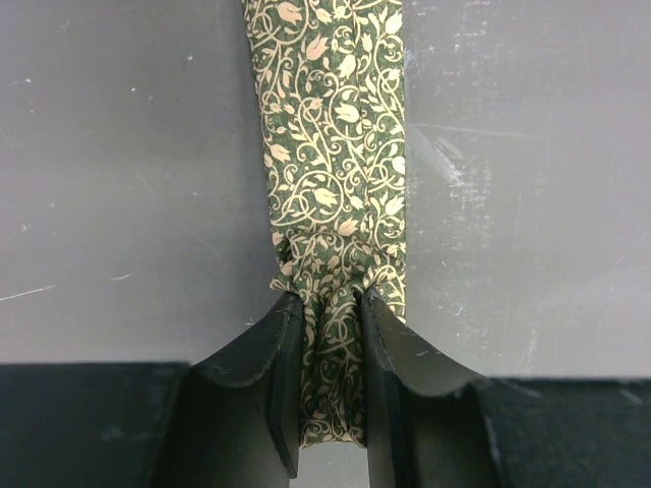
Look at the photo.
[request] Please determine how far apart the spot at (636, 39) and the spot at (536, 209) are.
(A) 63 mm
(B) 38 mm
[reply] (A)
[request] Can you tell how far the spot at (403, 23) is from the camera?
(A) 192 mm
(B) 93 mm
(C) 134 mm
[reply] (C)
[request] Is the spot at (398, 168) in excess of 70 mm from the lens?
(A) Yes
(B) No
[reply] (A)
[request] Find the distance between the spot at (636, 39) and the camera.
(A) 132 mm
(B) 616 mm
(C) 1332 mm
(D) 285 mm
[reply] (A)
